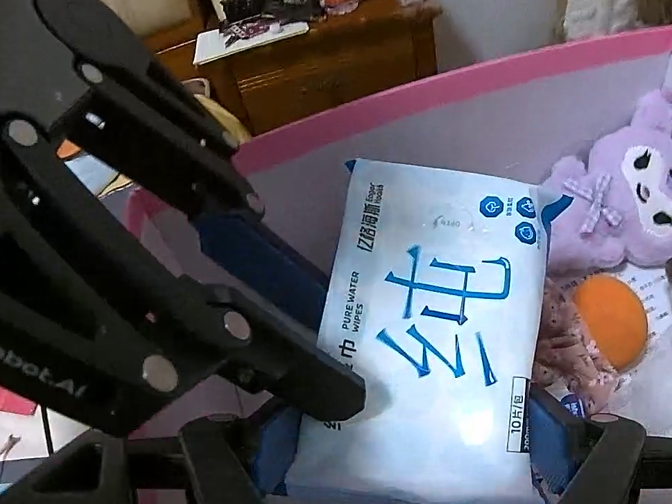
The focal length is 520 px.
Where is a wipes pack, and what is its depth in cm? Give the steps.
Pixel: (442, 257)
Edges: (319, 331), (532, 359)
Apparent size = √((532 - 319)² + (359 - 331)²) = 215 px
True size ≈ 6.1 cm
Distance = focal length · true size / apparent size = 520 · 6.1 / 215 = 14.8 cm
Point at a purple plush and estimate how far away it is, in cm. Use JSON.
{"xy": [634, 210], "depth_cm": 23.9}
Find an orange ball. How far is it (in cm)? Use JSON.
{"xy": [611, 310], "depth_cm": 20.5}
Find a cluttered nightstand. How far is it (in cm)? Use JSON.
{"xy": [368, 50], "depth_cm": 86.0}
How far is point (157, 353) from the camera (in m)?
0.080
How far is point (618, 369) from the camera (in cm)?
19.8
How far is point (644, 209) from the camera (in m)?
0.237
